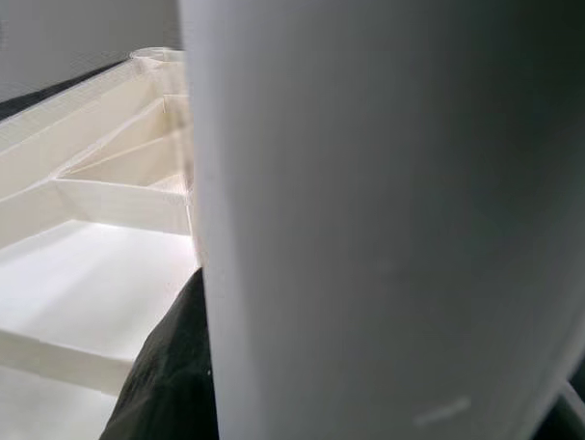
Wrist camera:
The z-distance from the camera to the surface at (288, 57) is 5.5 centimeters.
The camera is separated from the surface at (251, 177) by 6.5 centimeters.
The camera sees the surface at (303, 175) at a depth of 5.0 centimeters.
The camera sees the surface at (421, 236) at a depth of 5.2 centimeters.
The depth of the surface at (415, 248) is 5.3 centimeters.
